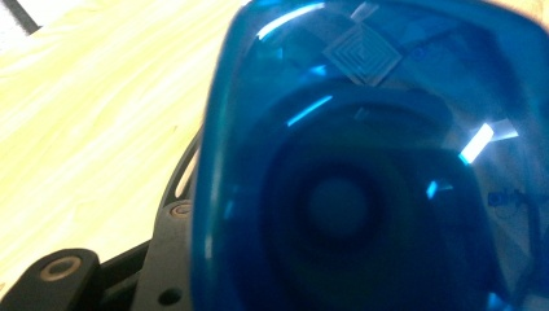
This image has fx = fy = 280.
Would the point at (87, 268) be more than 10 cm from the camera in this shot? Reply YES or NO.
NO.
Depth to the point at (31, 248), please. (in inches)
Roughly 8.7 in.
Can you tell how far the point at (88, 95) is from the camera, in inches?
That's 10.4 in.
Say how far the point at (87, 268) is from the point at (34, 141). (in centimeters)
About 26.0 cm apart.
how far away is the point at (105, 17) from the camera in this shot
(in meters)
I'd say 0.293 m.
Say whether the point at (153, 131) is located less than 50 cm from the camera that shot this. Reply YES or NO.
YES.
